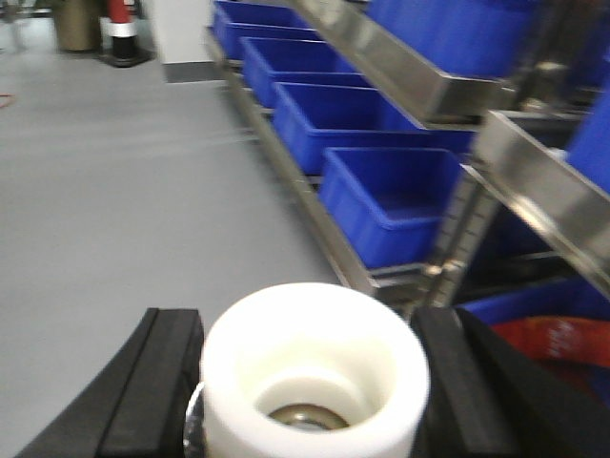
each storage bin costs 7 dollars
how far away is the surface at (405, 227) from the camera in this shot
112.8 centimetres
Compare the depth of the point at (315, 349) and the surface at (41, 93); which is closer to the camera?
The point at (315, 349)
between the surface at (399, 100) and the surface at (369, 139) which is further from camera
The surface at (369, 139)
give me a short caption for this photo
a wrist-camera view of a grey floor and a line of open blue bins.
So how far away from us is the blue box at (400, 195) in this picture?
154.1 centimetres
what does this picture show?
a round white object with a hollow centre is in front of the camera with dark parts on either side, above a grey floor with a row of blue bins beside metal framing.
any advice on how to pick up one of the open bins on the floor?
grip it by opposite rims and keep it level as you lift, so anything inside stays put.
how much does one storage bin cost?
7 dollars
